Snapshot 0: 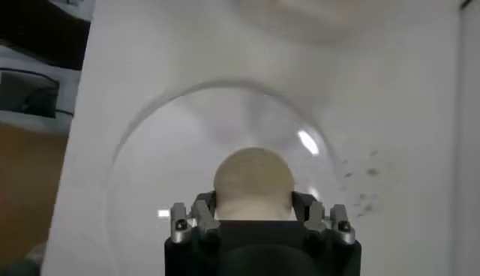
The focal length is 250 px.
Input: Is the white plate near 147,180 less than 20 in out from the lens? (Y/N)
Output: Y
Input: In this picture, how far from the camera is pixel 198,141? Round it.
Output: About 13 in
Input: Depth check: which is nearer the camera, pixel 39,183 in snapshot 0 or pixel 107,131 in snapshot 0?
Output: Pixel 107,131 in snapshot 0
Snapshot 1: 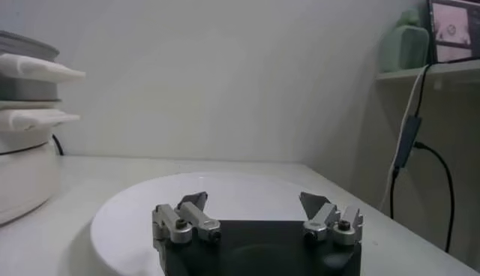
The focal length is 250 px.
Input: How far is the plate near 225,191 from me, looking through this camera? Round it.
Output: About 18 in
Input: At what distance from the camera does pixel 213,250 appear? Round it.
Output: About 5 in
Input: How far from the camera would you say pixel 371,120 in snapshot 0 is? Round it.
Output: About 15 in
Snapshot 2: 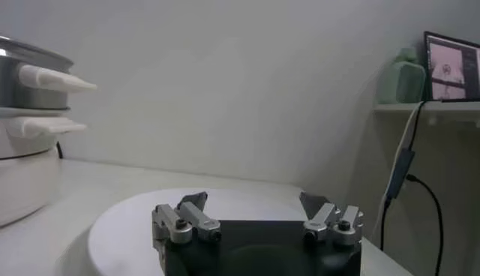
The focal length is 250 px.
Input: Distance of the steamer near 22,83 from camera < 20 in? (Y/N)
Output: Y
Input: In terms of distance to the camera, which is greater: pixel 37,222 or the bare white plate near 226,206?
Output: The bare white plate near 226,206
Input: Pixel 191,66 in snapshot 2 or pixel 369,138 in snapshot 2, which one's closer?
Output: Pixel 191,66 in snapshot 2
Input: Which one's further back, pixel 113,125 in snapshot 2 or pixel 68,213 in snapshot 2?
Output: Pixel 113,125 in snapshot 2
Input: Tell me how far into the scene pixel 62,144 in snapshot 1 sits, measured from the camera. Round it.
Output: About 24 in
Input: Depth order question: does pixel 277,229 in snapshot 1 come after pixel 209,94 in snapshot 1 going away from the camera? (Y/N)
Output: N
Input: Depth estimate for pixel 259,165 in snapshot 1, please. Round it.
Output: About 27 in
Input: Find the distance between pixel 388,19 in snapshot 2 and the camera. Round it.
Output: About 30 in
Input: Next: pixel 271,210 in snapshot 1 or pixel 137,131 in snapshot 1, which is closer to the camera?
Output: Pixel 271,210 in snapshot 1
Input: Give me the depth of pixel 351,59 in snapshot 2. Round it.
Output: About 29 in
